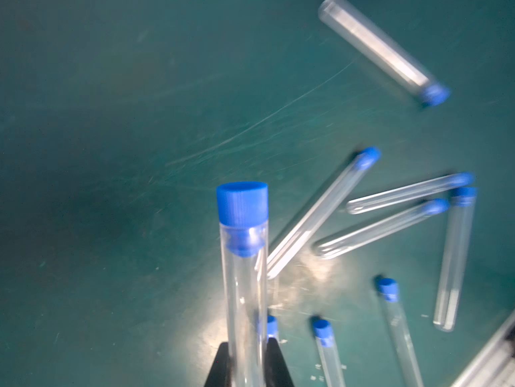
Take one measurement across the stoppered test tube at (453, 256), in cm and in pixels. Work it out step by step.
Physical size ≈ 16.2 cm
Edges: (442, 330), (465, 187)
Size in the image = √((465 - 442)² + (330 - 187)²) = 145 px
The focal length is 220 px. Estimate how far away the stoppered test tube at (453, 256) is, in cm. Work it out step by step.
Distance from the camera = focal length × physical size / size in the image = 220 × 16.2 / 145 = 24.6 cm
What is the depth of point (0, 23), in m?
0.15
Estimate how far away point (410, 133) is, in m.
0.24
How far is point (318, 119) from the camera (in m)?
0.21
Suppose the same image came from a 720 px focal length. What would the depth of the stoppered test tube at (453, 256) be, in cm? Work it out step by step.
Distance from the camera = focal length × physical size / size in the image = 720 × 16.2 / 145 = 80.4 cm
